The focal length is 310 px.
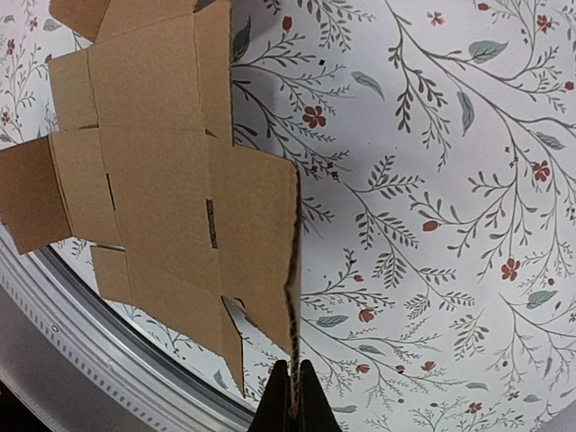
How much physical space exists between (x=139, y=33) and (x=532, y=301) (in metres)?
0.335

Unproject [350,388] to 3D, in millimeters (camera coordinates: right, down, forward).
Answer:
(54, 153, 237)

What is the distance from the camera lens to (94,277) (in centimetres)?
24.7

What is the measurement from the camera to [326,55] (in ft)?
0.548

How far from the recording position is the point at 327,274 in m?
0.208

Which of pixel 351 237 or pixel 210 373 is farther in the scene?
pixel 210 373

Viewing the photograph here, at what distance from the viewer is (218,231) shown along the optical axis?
0.527ft

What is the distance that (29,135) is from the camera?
21.7cm

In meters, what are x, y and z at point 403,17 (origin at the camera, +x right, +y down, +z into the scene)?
(0.070, -0.120, 0.152)

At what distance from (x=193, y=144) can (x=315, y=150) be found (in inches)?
2.92

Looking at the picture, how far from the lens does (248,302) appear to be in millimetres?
157

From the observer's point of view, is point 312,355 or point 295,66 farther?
point 312,355

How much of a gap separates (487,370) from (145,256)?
0.994 ft

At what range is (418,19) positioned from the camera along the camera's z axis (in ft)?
0.494

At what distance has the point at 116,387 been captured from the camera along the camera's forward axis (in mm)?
298

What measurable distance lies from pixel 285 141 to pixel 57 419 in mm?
690

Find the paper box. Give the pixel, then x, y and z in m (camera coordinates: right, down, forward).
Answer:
(171, 190), at (-0.067, -0.014, 0.166)

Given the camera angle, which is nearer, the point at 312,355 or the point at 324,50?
the point at 324,50
